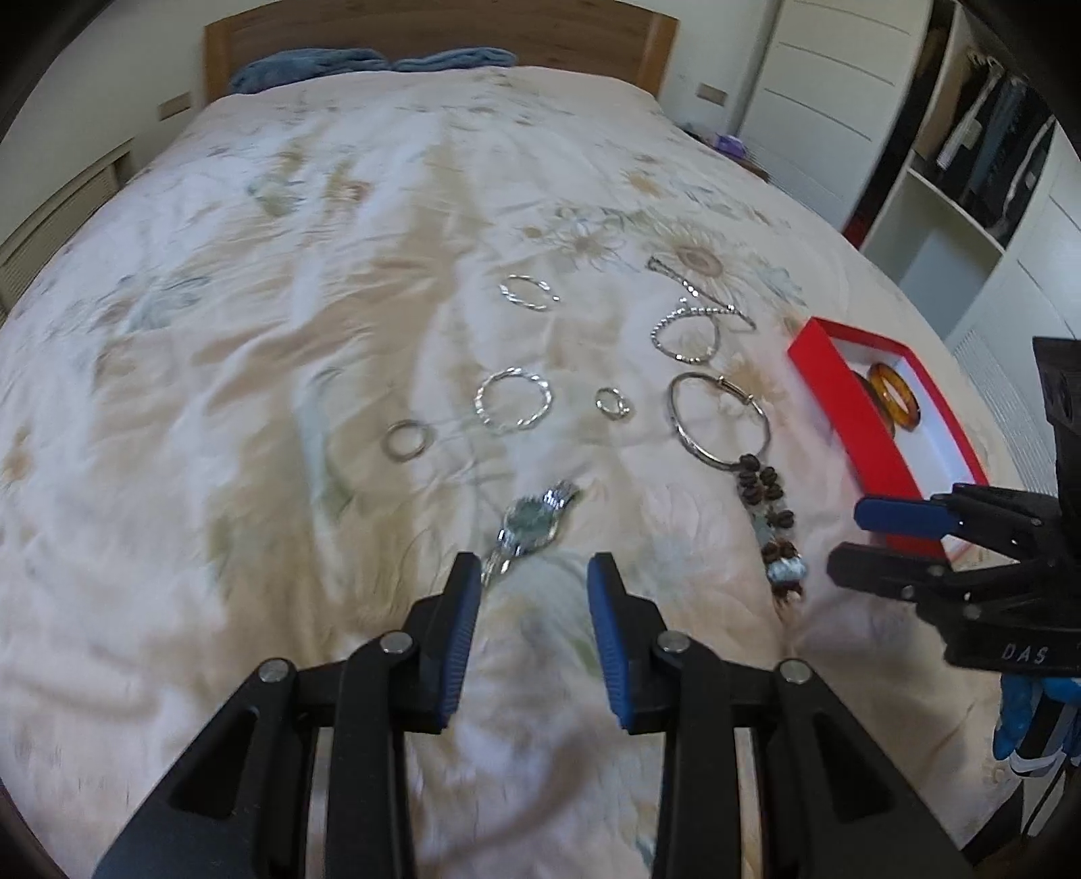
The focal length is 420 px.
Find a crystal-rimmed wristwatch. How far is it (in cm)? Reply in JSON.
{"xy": [531, 520], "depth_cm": 17.8}
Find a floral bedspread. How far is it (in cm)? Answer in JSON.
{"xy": [208, 367], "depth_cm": 17.1}
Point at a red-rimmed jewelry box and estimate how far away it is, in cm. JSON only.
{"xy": [891, 465], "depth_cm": 19.0}
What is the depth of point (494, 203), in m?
0.34
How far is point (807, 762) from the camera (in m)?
0.04
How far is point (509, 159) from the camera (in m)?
0.42
